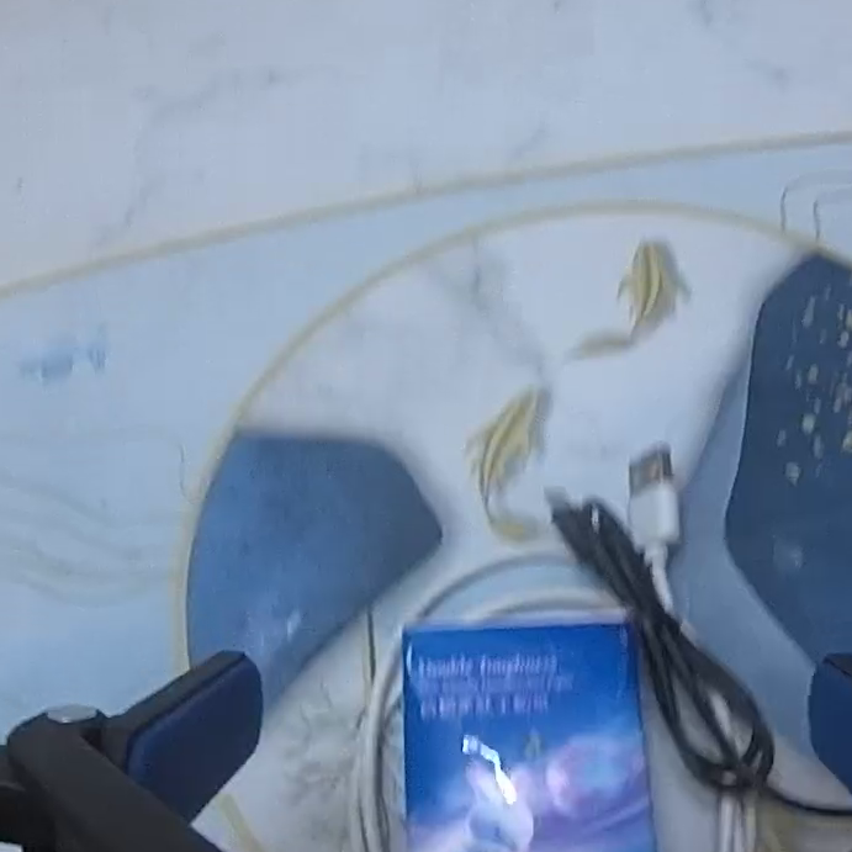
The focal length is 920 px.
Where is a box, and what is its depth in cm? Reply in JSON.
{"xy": [524, 726], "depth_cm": 18.6}
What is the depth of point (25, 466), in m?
0.256
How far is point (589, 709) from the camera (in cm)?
18.8
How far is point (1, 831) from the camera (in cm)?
8.0
